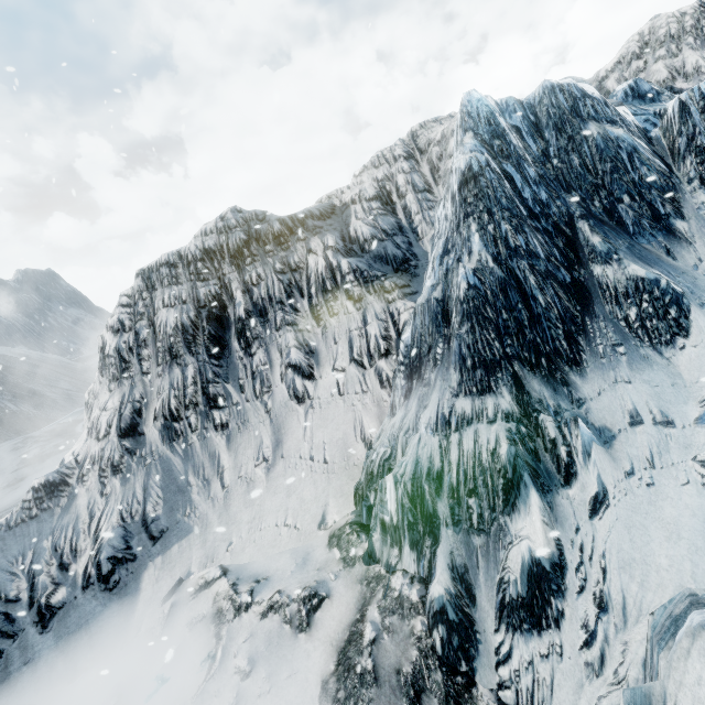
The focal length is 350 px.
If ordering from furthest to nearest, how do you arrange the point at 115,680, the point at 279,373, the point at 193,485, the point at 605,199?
the point at 279,373, the point at 193,485, the point at 605,199, the point at 115,680

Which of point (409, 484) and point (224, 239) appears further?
point (224, 239)

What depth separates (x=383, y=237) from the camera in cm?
833

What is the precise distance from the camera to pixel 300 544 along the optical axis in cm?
474

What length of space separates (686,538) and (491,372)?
6.69 feet

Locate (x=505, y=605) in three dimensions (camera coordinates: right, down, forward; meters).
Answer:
(1.22, 2.02, 2.81)

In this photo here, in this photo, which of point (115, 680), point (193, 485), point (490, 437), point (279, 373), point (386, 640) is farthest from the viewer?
point (279, 373)

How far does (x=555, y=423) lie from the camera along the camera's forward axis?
3539 mm

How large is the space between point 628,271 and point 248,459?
613 centimetres

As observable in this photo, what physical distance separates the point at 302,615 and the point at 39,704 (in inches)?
130

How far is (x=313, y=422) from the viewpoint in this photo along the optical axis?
6.28 meters

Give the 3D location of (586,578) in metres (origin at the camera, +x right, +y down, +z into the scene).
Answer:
(1.80, 1.74, 2.70)

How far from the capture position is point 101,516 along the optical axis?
18.9ft

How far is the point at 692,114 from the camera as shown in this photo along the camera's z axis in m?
4.93

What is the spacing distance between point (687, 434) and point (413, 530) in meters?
2.49

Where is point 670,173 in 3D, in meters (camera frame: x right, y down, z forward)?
(4.47, -2.52, 4.96)

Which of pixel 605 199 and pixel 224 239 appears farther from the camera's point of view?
pixel 224 239

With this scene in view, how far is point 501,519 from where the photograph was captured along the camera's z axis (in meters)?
3.20

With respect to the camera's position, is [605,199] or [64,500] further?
[64,500]

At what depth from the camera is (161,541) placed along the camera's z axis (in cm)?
542

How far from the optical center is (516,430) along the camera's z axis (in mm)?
3598

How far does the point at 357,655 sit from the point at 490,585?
4.21 ft

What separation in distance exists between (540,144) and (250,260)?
6026mm
